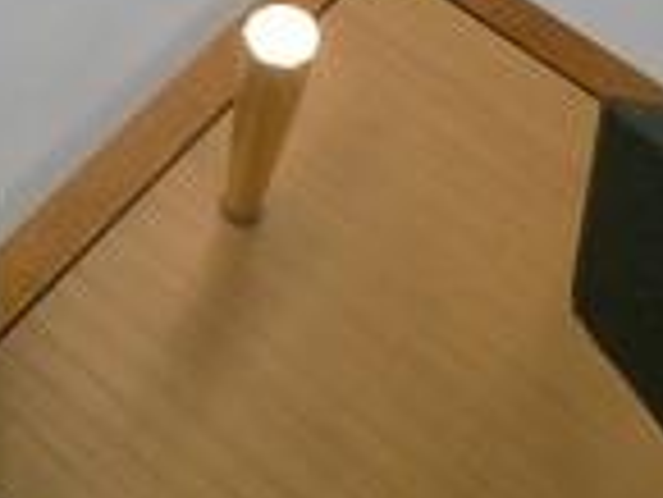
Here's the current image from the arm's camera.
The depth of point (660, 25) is 0.19 meters.
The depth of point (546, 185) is 0.17 meters.
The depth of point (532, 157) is 0.17 meters.
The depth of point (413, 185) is 0.16 meters.
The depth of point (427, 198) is 0.16 meters.
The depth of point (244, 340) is 0.14 meters.
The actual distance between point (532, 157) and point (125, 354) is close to 0.07 meters.
